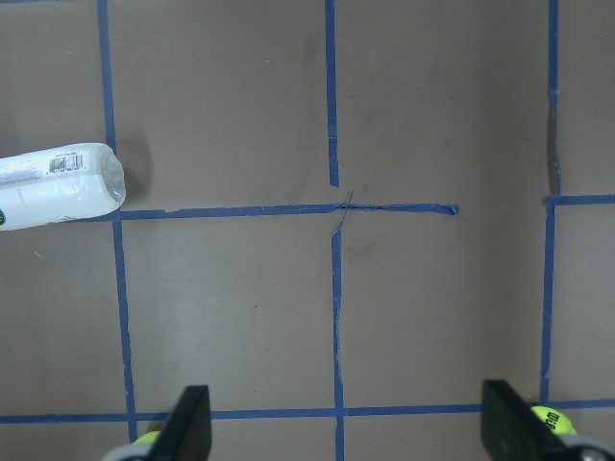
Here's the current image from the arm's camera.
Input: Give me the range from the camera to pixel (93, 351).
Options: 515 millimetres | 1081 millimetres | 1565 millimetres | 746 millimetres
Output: 515 millimetres
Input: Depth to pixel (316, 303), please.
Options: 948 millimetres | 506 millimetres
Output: 506 millimetres
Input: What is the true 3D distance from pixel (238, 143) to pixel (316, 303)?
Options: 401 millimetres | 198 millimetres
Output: 198 millimetres
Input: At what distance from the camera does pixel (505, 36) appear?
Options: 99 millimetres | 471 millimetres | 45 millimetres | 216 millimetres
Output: 471 millimetres
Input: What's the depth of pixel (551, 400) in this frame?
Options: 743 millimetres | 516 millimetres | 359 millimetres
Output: 516 millimetres
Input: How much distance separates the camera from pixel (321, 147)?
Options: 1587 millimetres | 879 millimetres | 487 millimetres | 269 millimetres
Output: 487 millimetres
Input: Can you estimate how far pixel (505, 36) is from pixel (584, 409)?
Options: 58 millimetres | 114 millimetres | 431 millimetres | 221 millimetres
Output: 431 millimetres
